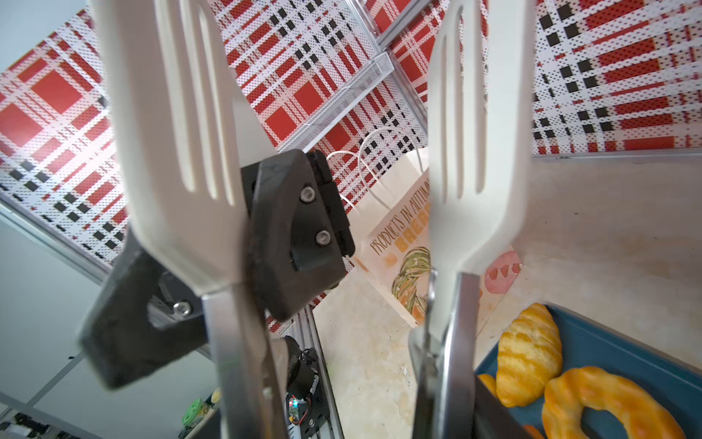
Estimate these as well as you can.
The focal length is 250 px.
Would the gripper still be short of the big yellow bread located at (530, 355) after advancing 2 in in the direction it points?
yes

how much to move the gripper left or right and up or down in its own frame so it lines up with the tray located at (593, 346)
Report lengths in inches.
right by 11.8 in, down by 7.5 in

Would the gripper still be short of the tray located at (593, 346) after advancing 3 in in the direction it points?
yes

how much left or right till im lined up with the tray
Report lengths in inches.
right by 11.8 in

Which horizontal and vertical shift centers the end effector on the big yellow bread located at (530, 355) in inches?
right by 8.7 in, down by 7.8 in

